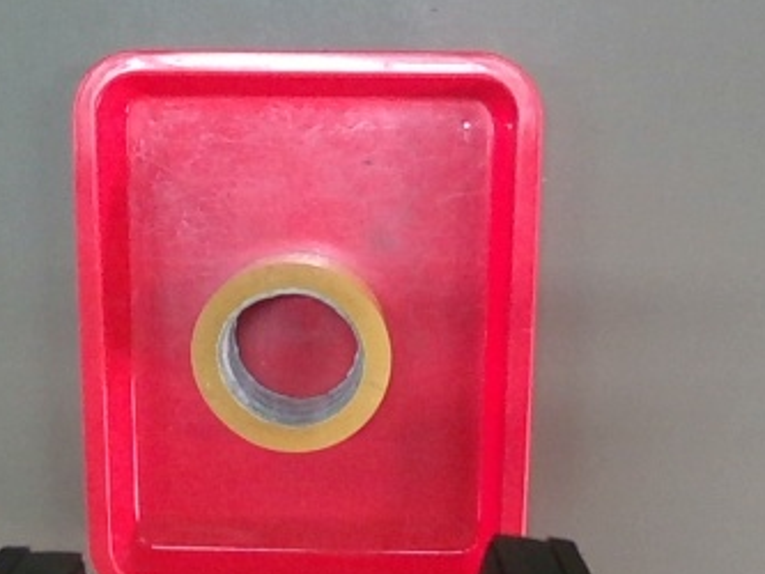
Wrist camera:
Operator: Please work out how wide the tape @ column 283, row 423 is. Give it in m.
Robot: 0.111 meters
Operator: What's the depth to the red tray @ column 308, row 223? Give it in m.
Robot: 0.539 meters
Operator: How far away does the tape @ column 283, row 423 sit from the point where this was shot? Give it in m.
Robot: 0.513 meters
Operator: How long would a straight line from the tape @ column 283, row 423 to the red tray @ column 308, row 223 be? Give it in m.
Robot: 0.120 meters
